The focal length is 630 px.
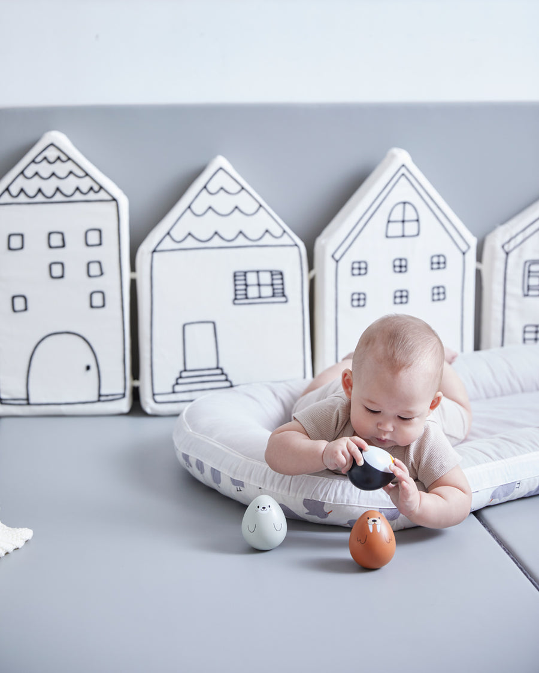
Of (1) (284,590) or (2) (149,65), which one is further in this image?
(2) (149,65)

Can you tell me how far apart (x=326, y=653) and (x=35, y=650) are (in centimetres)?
34

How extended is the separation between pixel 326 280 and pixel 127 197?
53 cm

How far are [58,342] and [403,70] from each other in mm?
1126

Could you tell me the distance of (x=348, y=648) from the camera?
0.72 m

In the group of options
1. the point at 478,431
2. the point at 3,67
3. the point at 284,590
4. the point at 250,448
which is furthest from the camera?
the point at 3,67

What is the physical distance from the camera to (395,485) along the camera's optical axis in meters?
0.90

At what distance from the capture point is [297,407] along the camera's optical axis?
1264mm

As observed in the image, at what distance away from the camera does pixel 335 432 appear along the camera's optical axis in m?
0.97

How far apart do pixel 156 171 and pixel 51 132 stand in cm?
26

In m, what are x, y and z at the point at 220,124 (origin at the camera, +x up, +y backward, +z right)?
(0.52, -1.54, -0.12)

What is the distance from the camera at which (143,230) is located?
5.17ft

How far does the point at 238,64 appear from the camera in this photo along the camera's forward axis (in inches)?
62.6

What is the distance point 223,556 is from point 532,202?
4.28 ft

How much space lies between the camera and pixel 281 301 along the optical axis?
5.11 ft

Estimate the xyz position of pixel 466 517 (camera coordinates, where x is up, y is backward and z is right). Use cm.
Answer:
(-28, -97, 30)

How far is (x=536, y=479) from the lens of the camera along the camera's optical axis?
1061mm

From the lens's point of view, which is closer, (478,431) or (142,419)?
(478,431)

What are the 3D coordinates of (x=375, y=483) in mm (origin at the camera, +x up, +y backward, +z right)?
(-195, -830, 140)

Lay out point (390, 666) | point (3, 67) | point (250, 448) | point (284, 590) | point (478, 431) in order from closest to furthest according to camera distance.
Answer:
point (390, 666) < point (284, 590) < point (250, 448) < point (478, 431) < point (3, 67)

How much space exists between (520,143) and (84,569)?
1.47m

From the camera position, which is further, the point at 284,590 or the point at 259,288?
the point at 259,288

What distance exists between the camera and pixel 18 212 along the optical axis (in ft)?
4.85
